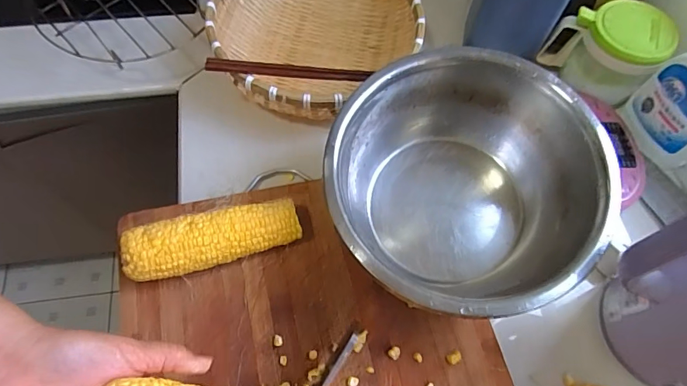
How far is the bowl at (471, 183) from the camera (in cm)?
41.6
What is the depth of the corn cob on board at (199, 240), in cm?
43.3
